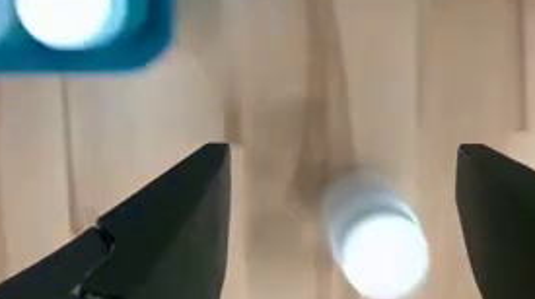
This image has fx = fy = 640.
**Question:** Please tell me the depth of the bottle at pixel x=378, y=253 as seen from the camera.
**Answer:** About 25.7 centimeters from the camera.

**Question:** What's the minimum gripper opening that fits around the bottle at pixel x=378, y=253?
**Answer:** 3.9 centimeters wide.

